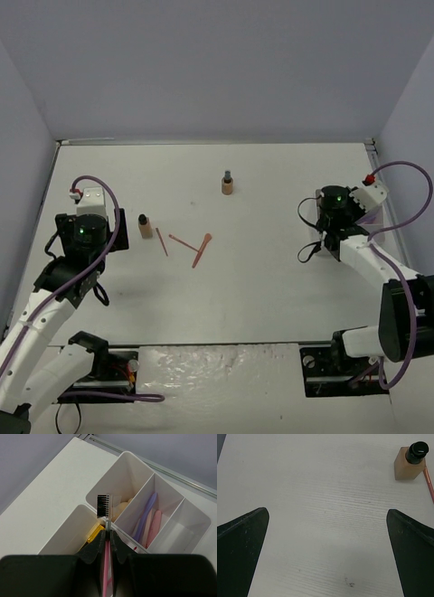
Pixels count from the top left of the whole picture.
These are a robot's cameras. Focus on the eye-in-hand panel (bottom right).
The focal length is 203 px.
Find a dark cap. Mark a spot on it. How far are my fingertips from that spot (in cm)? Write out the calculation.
Where the fingertips would meet: pixel (327, 512), depth ≈ 14.9 cm
Dark cap: pixel (411, 460), depth ≈ 25.9 cm
Ahead = object depth - fingertip depth = 25.9 - 14.9 = 11.0 cm
Right of the fingertips ≈ 10.4 cm
Down from the fingertips ≈ -5.4 cm
Total distance = √(ahead² + right² + down²) = √(11.0² + 10.4² + (-5.4)²) = 16.1 cm
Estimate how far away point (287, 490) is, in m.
0.352
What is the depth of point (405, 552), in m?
0.112
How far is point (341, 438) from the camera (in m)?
0.360
